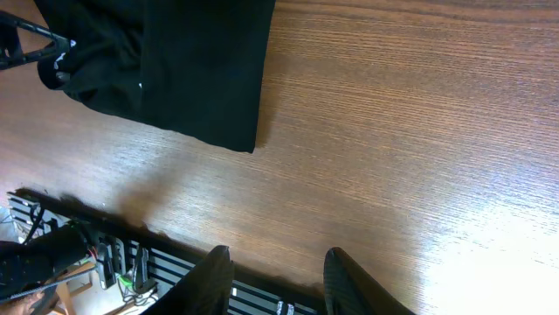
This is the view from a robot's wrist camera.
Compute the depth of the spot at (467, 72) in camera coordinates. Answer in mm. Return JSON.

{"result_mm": 240}

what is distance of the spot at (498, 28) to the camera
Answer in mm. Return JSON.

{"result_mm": 226}

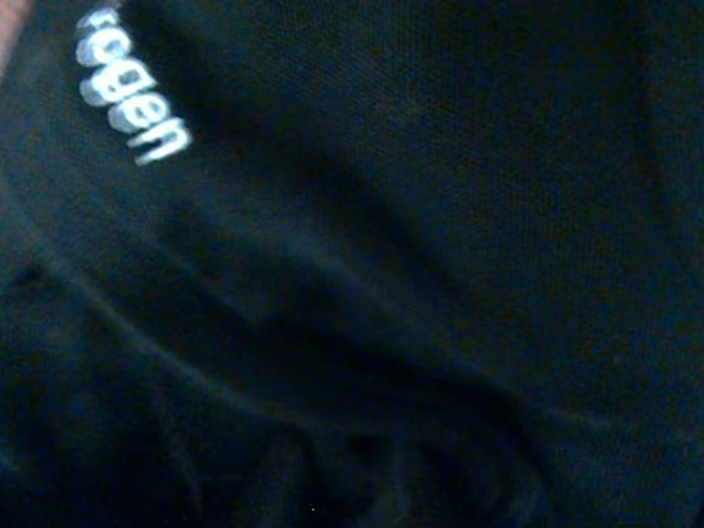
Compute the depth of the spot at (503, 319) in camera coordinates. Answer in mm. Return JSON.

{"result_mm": 99}

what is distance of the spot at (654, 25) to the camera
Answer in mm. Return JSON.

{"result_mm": 97}

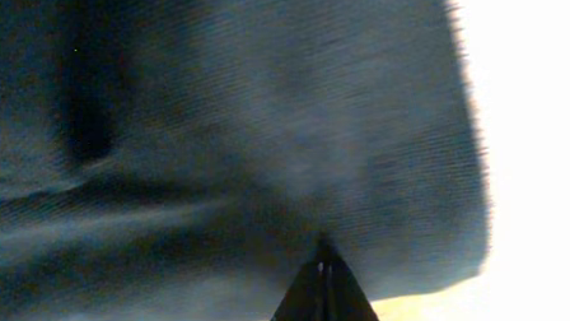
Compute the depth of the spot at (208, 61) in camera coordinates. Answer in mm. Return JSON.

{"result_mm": 74}

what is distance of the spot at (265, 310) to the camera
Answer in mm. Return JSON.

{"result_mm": 116}

